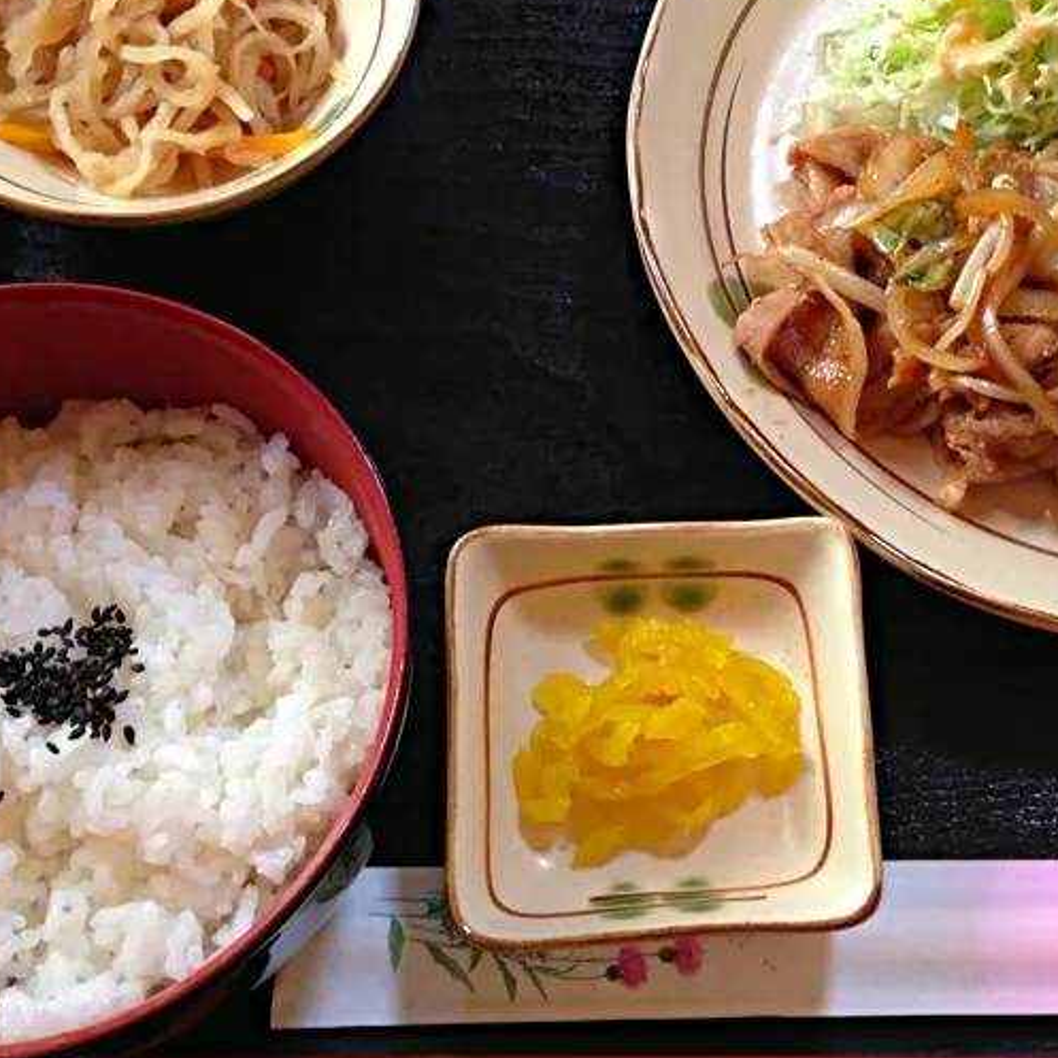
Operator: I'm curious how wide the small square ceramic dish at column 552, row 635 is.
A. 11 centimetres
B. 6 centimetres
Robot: A. 11 centimetres
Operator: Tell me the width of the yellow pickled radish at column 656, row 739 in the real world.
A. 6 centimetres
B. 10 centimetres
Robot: A. 6 centimetres
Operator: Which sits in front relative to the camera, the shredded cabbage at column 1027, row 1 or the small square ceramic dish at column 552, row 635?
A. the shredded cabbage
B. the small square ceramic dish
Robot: B. the small square ceramic dish
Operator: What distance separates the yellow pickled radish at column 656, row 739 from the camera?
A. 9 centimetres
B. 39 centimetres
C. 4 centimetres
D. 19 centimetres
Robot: B. 39 centimetres
